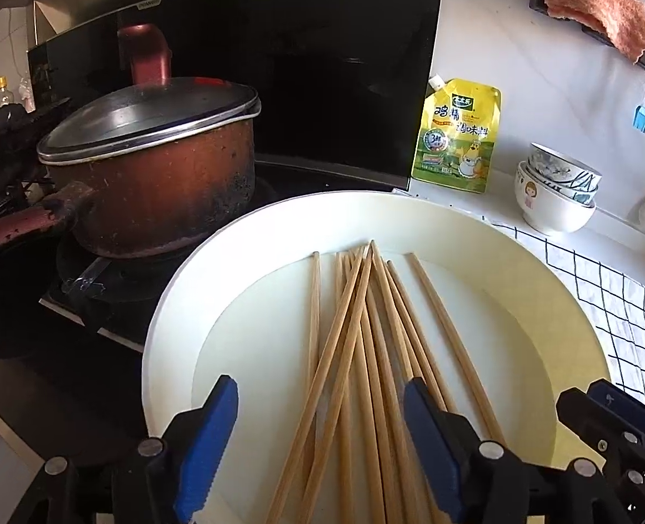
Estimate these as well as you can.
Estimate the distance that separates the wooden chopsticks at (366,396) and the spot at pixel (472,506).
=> Approximately 14.5cm.
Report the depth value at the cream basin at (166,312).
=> Approximately 17.7cm.
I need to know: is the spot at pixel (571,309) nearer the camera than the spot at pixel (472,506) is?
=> Nope.
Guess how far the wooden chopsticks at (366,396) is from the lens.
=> Approximately 19.7cm.
